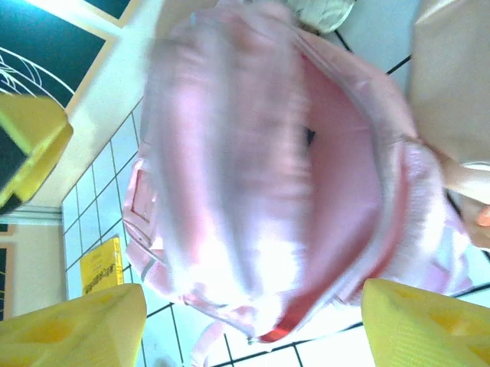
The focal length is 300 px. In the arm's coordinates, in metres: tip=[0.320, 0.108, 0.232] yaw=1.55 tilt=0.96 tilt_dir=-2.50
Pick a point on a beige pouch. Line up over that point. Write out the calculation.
Beige pouch: at (449, 88)
Where the gripper would land: (409, 274)
Error right in the picture ≈ 0.044 m
Error up in the picture ≈ 0.144 m
Picture right, in the arm's axes = (cos(yaw), sin(yaw)) = (cos(1.55), sin(1.55)) = (0.021, 1.000)
Picture up, in the arm's axes = (-sin(yaw), cos(yaw)) = (-1.000, 0.021)
Move = error right × picture right + error up × picture up = 0.044 × (0.021, 1.000) + 0.144 × (-1.000, 0.021) = (-0.143, 0.047) m
Target = tip + move = (0.320, 0.108) + (-0.143, 0.047) = (0.177, 0.155) m
Length of the move = √((-0.143)² + 0.047²) = 0.151 m
Lined up before moving (within 0.02 m)? 0.151 ≥ 0.02, so no
